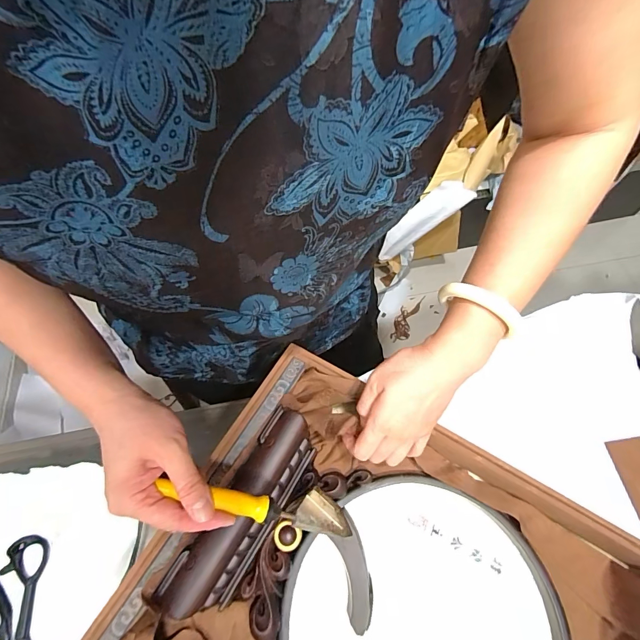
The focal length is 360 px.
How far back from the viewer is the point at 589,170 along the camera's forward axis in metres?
0.290

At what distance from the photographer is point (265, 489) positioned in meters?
0.388

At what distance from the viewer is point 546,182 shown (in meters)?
0.295

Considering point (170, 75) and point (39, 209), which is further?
point (39, 209)

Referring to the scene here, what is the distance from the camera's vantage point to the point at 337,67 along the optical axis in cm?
15.0

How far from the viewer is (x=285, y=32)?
13.8cm

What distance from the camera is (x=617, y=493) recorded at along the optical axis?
20.04 inches

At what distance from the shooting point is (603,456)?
0.534 meters

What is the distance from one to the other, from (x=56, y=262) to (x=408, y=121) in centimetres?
19.8

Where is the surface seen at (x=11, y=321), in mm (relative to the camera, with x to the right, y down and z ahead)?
(-245, 1, 288)

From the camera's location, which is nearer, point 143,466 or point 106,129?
point 106,129

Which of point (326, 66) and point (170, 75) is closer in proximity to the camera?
point (170, 75)

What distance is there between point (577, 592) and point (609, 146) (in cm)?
43.1

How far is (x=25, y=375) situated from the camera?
142.2 centimetres

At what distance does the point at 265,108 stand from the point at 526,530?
467 mm

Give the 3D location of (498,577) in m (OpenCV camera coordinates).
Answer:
(0.193, 0.280, 0.394)

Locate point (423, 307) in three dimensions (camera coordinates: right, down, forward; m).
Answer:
(0.444, -0.054, 1.558)

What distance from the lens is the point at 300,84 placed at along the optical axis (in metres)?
0.152

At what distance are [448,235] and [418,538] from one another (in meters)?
1.266

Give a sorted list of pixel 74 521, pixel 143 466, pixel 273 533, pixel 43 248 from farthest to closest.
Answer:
pixel 74 521 → pixel 273 533 → pixel 143 466 → pixel 43 248

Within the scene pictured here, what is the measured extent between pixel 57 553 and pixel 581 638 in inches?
23.94

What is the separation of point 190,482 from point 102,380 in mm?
107

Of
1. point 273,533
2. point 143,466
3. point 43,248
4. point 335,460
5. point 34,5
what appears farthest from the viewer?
point 335,460
